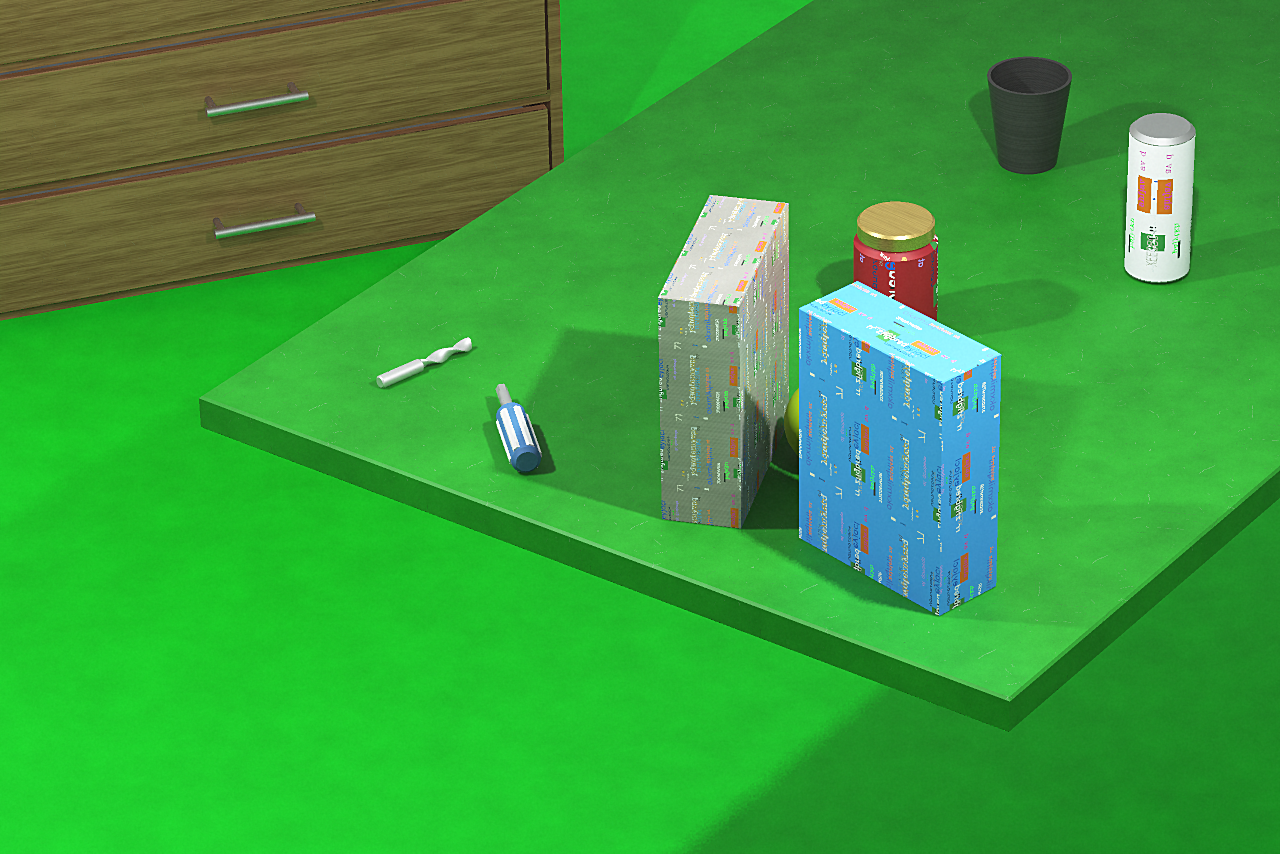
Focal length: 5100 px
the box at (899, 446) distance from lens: 3.69 m
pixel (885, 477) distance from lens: 3.72 m
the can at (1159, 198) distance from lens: 4.11 m
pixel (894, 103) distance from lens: 4.44 m
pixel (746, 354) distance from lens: 3.79 m
